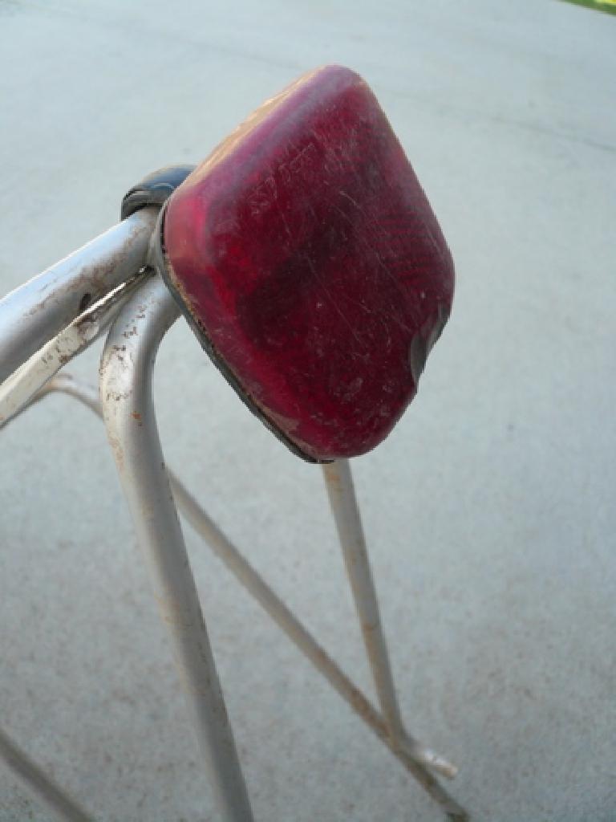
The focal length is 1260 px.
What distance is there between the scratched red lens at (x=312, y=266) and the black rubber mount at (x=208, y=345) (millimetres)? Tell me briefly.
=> I get 30 mm.
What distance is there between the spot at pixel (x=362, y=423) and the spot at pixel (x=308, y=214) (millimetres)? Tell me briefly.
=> I get 53 mm.
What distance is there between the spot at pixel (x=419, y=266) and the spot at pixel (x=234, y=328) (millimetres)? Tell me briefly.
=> I get 66 mm.
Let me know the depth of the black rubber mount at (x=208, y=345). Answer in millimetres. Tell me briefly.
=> Approximately 281 mm.
